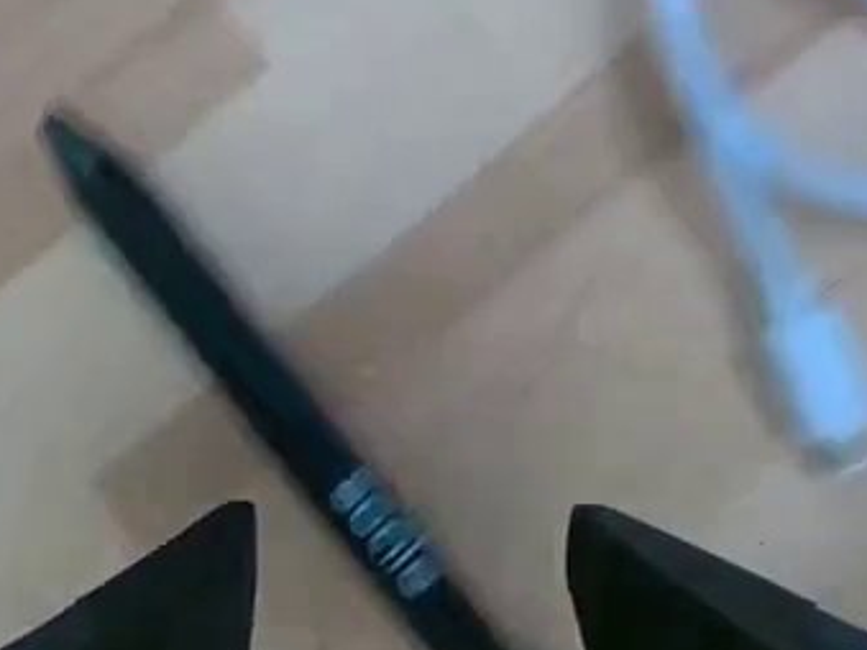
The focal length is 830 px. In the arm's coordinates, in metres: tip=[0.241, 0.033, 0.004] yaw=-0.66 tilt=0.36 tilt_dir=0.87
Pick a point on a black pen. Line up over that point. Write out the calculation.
Black pen: pixel (257, 392)
Where the gripper would land: (391, 539)
Error right in the picture ≈ -0.018 m
Error up in the picture ≈ 0.020 m
Picture right, in the arm's axes = (cos(yaw), sin(yaw)) = (cos(-0.66), sin(-0.66)) = (0.790, -0.613)
Picture up, in the arm's axes = (-sin(yaw), cos(yaw)) = (0.613, 0.790)
Move = error right × picture right + error up × picture up = -0.018 × (0.790, -0.613) + 0.020 × (0.613, 0.790) = (-0.002, 0.027) m
Goal = tip + move = (0.241, 0.033) + (-0.002, 0.027) = (0.239, 0.060) m
Distance to move = √((-0.002)² + 0.027²) = 0.027 m
Already lined up (within 0.02 m)? 0.027 ≥ 0.02, so no
